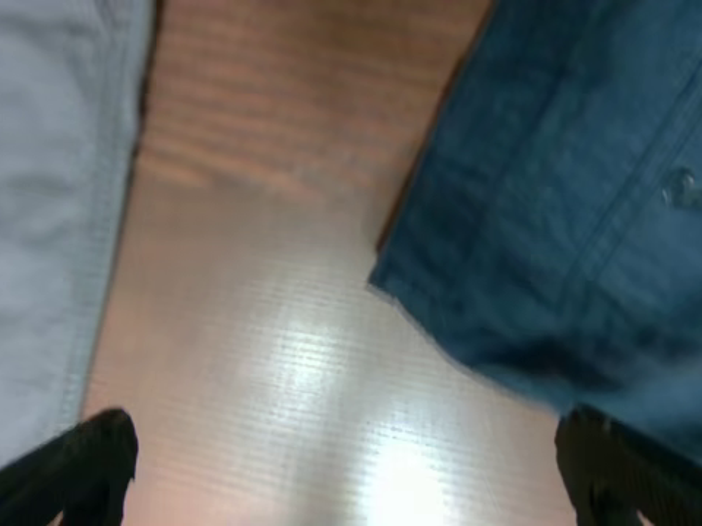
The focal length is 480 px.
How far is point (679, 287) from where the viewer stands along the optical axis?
0.24m

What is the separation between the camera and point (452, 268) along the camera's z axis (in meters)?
0.24

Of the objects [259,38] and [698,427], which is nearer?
[259,38]

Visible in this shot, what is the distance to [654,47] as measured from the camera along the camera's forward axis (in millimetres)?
219

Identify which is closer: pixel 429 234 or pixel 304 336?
pixel 429 234

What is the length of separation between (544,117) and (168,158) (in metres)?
0.19

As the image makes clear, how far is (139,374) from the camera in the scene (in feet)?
0.88

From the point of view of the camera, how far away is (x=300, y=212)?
24.4 centimetres

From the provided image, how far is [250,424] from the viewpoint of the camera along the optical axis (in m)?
0.27

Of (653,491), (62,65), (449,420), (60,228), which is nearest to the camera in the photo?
(653,491)

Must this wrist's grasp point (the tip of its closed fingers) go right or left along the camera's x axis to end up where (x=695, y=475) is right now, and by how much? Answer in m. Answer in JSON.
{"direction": "right", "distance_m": 0.051}

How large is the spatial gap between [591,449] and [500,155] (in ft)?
0.57

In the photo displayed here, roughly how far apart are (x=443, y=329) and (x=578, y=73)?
0.452 ft

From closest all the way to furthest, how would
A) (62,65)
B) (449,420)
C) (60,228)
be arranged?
(62,65), (60,228), (449,420)

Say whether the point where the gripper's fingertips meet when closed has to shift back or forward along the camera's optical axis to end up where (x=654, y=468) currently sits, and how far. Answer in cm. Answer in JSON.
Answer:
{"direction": "back", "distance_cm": 2.5}

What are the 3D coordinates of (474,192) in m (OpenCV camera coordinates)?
(0.061, -0.035, 0.234)

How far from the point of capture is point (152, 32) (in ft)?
0.75

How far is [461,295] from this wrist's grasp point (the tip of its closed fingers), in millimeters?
157

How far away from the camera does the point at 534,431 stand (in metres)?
0.26

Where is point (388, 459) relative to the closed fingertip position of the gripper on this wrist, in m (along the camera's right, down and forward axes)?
(0.023, 0.078, 0.175)

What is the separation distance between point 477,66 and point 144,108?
16.5cm

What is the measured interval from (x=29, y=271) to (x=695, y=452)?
0.36 meters

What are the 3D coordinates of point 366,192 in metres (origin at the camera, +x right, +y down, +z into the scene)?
(0.008, -0.036, 0.240)

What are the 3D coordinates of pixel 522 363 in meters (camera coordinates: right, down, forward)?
(0.089, 0.052, 0.245)

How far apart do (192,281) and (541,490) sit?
0.23 metres

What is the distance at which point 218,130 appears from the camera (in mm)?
238

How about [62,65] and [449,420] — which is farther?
[449,420]
